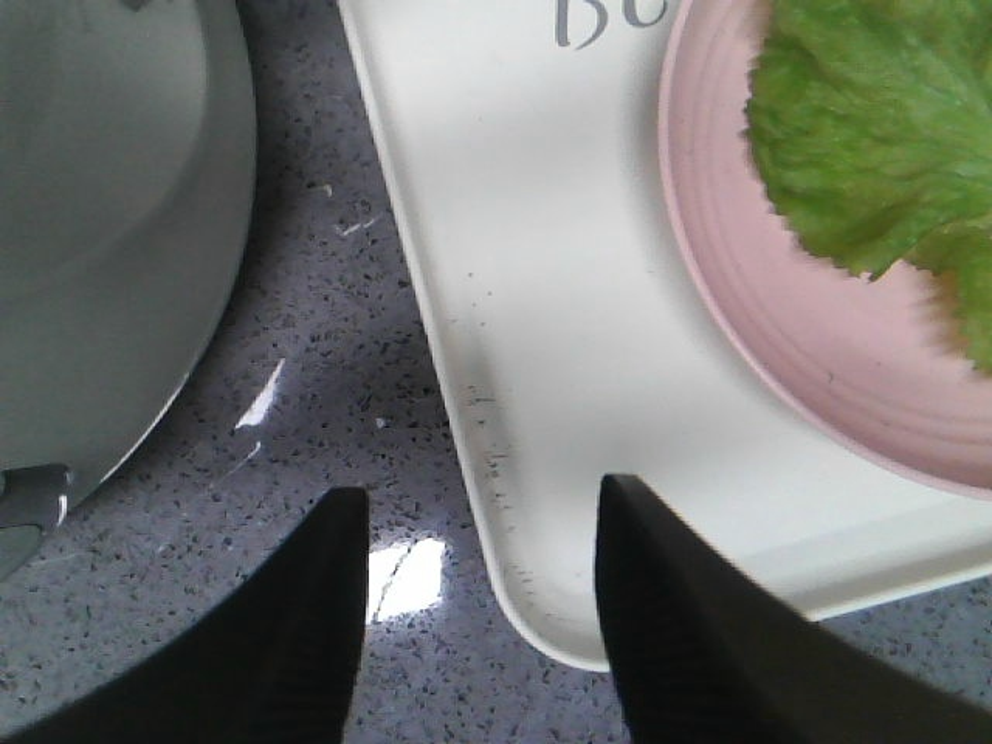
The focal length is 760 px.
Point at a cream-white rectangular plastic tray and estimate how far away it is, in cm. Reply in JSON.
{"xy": [583, 360], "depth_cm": 23.4}
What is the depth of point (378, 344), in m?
0.240
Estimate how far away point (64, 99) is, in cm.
14.3
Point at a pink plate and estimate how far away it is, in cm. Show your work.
Pixel: (862, 355)
Edge pixels: (668, 48), (947, 489)
Size in the image = sqrt((947 - 668)^2 + (489 - 48)^2) = 522 px
Actual size ≈ 14.8 cm
Distance from the camera = focal length * actual size / size in the image = 760 * 14.8 / 522 = 21.5 cm
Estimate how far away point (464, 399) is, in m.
0.226
